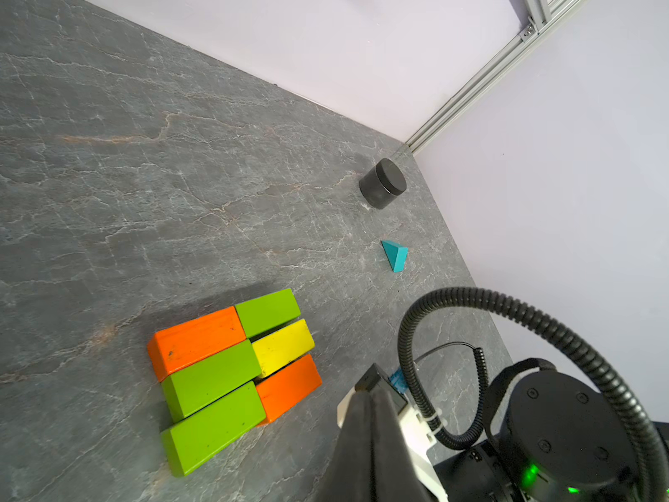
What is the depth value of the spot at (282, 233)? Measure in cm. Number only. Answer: 36.7
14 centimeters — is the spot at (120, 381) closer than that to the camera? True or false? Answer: False
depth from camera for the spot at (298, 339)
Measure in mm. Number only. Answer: 279
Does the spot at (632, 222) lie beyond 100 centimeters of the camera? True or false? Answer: False
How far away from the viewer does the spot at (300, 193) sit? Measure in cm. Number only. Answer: 42.1
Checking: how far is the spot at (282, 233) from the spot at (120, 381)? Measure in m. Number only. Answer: 0.204
